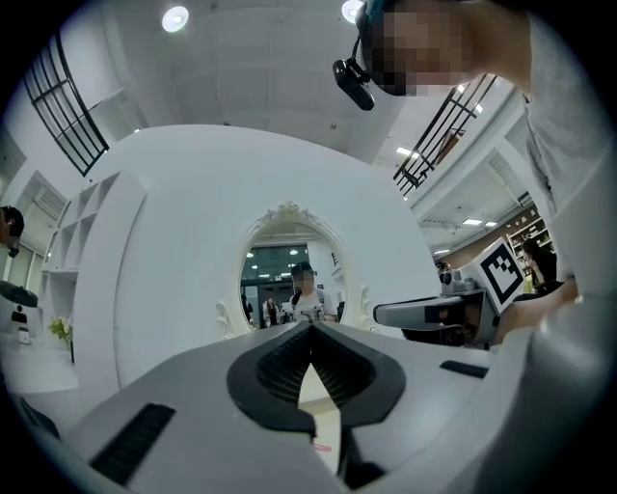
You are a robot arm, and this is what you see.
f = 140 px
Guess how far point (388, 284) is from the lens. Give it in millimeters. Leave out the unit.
659

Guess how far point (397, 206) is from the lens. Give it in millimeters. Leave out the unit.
851

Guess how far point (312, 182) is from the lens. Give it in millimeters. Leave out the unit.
769

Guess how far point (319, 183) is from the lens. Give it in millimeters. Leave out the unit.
774

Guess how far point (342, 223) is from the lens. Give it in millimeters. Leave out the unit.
715

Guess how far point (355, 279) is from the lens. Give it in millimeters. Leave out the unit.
605

